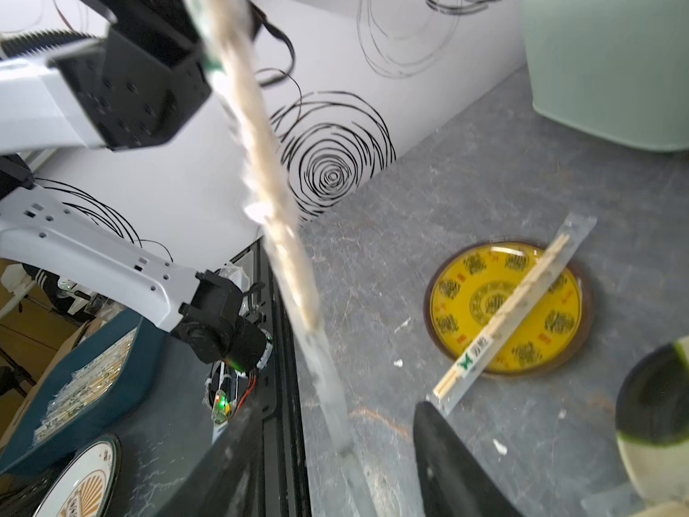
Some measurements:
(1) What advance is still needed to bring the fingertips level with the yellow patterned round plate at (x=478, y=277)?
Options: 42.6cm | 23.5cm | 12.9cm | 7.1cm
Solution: 23.5cm
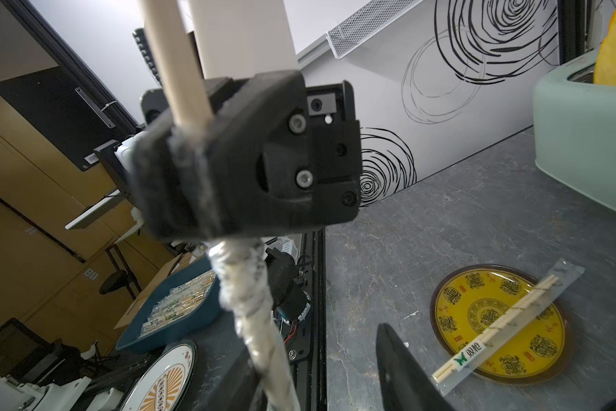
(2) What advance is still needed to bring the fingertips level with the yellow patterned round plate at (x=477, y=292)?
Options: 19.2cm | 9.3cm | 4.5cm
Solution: 19.2cm
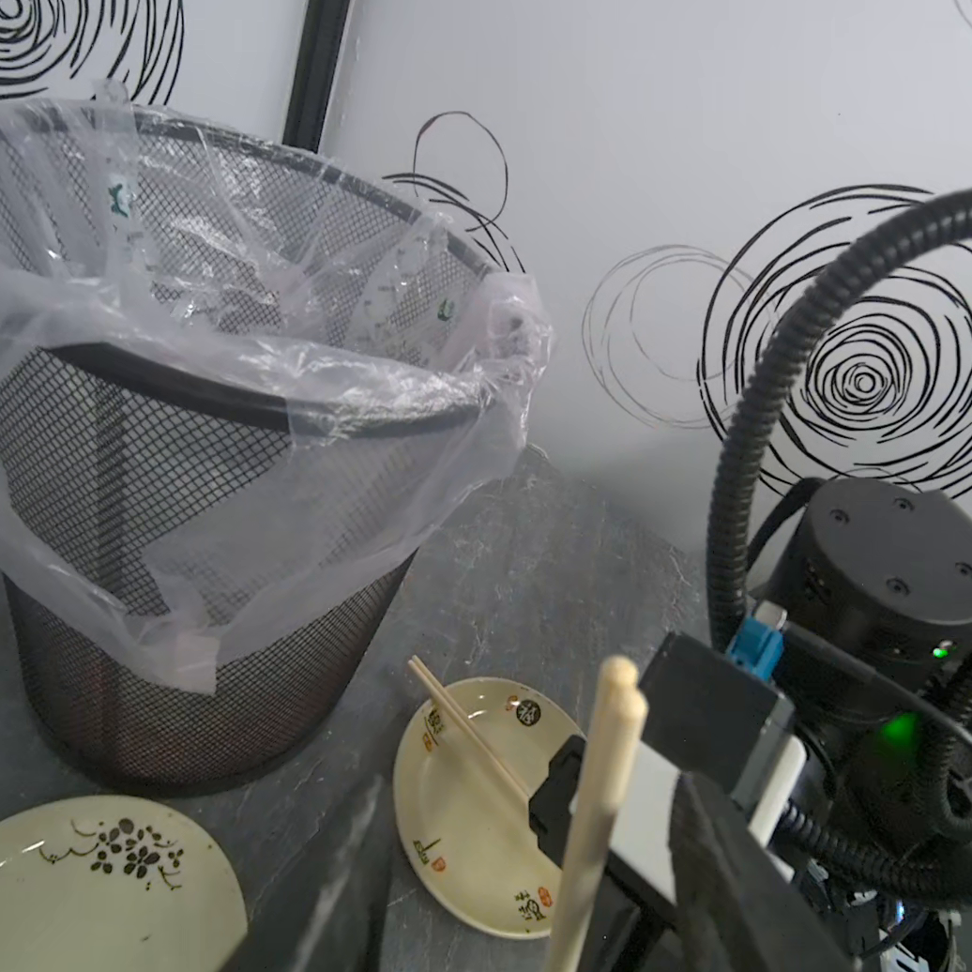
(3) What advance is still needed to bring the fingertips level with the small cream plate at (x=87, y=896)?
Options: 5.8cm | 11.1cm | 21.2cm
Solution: 11.1cm
